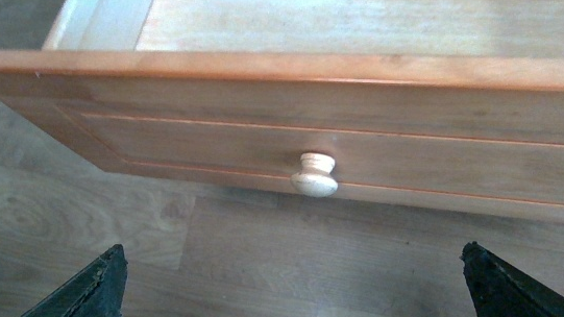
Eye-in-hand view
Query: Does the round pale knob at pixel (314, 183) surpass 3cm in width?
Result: no
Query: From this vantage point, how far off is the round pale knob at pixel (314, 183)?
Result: 21.2cm
